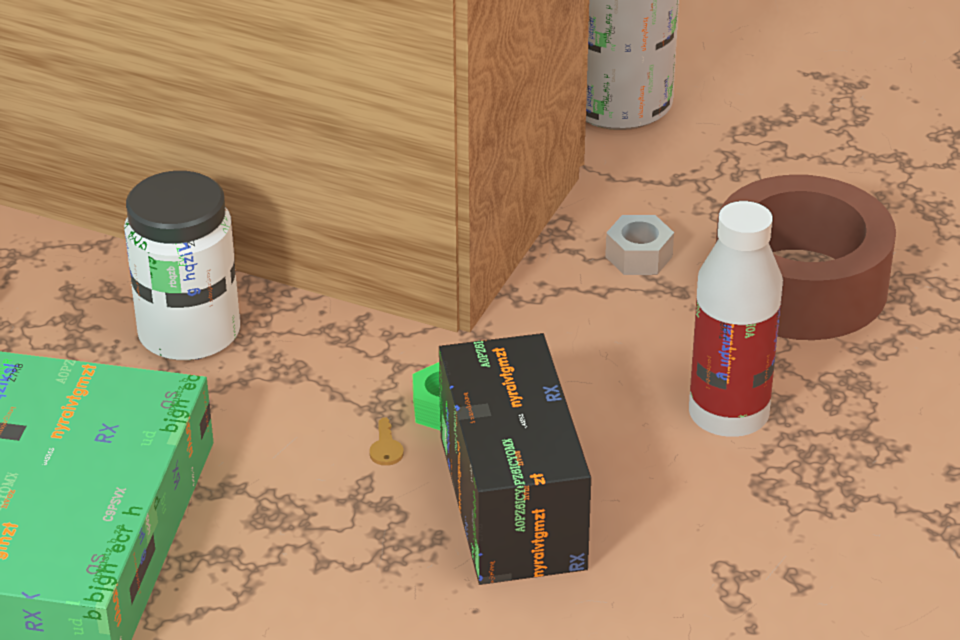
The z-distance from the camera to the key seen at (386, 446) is 1.37 m.
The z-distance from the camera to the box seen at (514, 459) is 1.25 m.
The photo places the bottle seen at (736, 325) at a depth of 1.32 m.
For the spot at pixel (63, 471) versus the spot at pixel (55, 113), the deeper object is the spot at pixel (55, 113).
